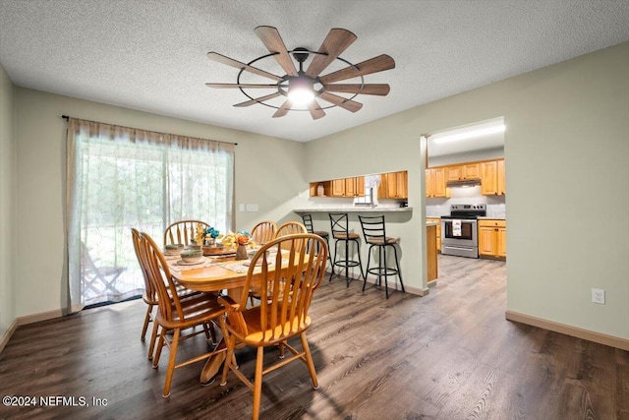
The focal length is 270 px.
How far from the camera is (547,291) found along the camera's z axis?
2.49 m

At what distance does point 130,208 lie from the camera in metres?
3.28

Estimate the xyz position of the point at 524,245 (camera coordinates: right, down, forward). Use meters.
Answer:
(2.07, 0.35, 2.63)

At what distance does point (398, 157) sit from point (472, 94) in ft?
3.53

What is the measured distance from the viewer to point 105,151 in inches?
124

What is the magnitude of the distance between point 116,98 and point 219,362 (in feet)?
10.1

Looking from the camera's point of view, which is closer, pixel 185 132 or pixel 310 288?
pixel 310 288

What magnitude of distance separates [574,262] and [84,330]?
456 centimetres

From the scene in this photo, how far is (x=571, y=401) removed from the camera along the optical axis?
156 centimetres

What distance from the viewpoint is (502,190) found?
571 centimetres

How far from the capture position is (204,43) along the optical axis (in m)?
2.06

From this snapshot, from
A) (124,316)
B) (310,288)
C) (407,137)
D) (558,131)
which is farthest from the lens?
(407,137)

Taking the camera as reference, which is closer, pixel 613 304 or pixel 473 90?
pixel 613 304

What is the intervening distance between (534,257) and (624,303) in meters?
0.64

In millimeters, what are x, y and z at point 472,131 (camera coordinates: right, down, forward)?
(2473, -1233, 4172)

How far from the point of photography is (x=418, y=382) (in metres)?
1.75

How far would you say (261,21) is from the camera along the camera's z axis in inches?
71.3

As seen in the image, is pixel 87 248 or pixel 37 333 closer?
pixel 37 333

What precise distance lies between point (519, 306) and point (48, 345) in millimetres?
4323

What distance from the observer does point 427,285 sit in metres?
3.50

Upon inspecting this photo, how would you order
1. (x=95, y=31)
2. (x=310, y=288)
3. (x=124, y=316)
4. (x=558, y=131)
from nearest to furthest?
(x=310, y=288) < (x=95, y=31) < (x=558, y=131) < (x=124, y=316)

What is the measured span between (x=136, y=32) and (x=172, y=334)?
100 inches

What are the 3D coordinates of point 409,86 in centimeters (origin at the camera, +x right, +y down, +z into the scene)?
(100, -130, 280)
